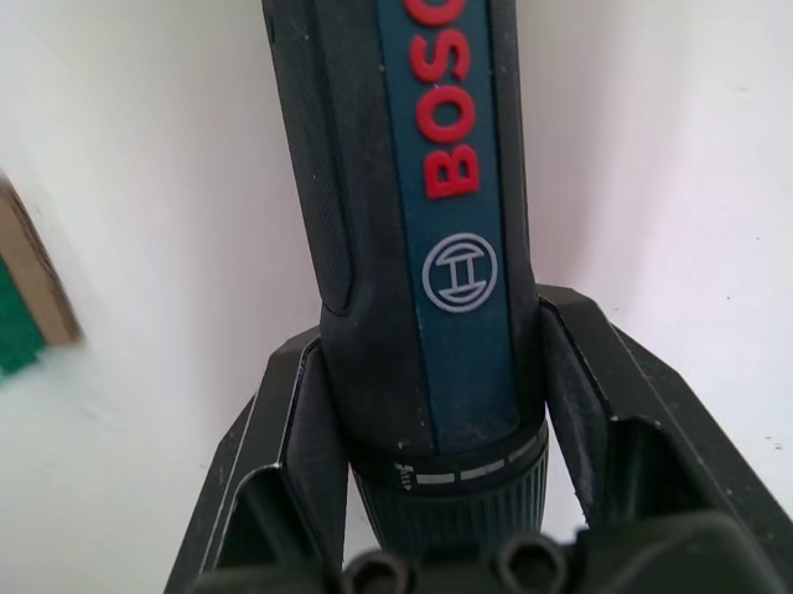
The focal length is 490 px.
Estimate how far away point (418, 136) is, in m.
0.063
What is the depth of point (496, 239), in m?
0.069
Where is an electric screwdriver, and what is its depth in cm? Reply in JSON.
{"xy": [400, 89], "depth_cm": 6.1}
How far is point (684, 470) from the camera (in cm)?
5.7
